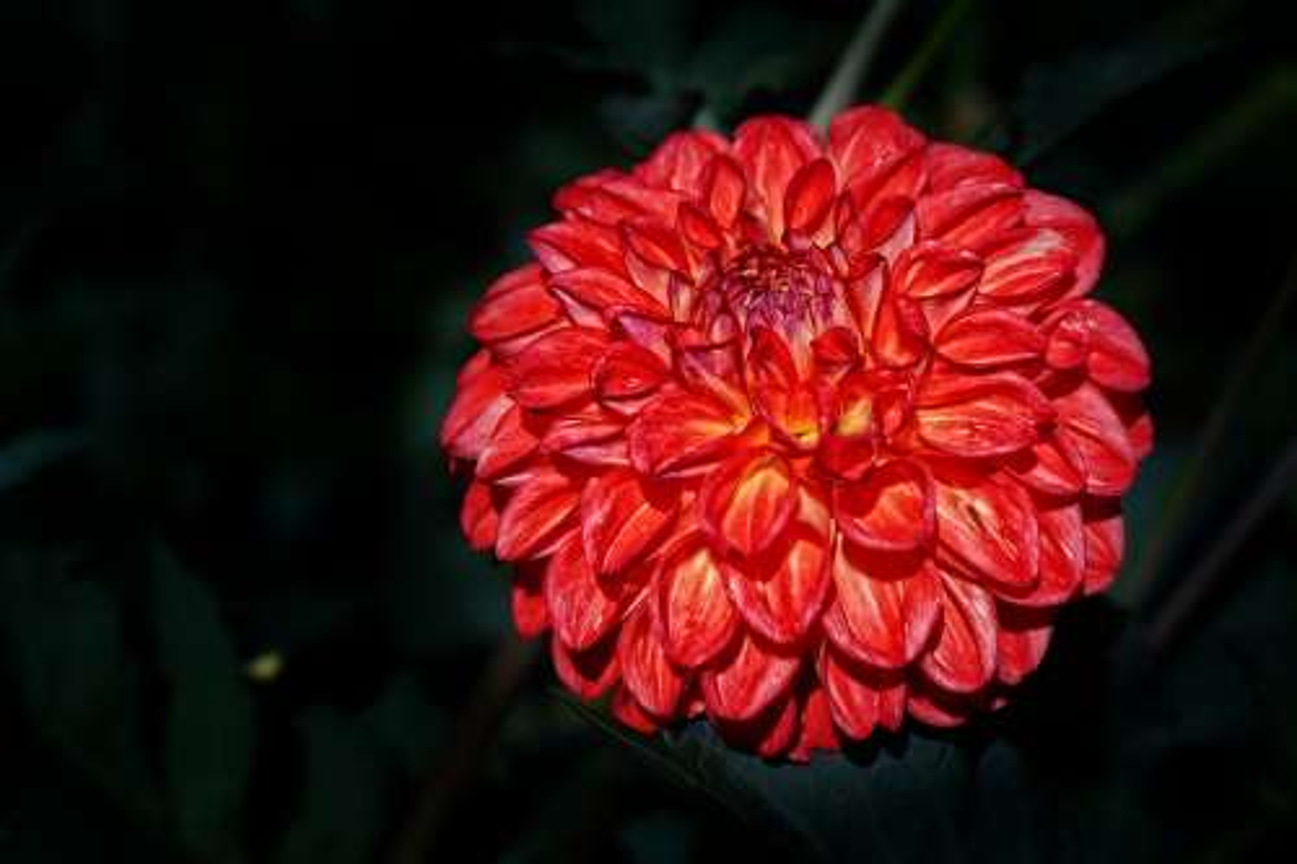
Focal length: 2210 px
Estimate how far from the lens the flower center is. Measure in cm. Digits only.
33.6
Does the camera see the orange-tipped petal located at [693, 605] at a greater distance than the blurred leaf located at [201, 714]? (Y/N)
N.
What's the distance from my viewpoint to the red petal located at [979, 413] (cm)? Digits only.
31.9
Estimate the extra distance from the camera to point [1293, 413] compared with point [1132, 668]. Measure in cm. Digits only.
10.4
